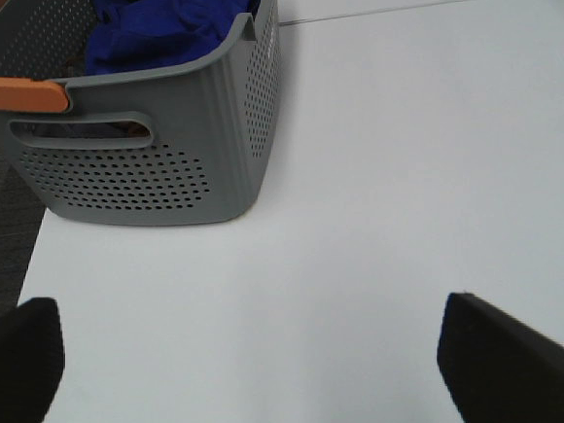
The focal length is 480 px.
Q1. Quick one: in the image, is the grey perforated basket located at column 165, row 158 right of the orange handle located at column 0, row 88 or left of it?
A1. Right

Q2. In screen terms, is the orange handle located at column 0, row 88 up or down from the grey perforated basket located at column 165, row 158?
A2. Up

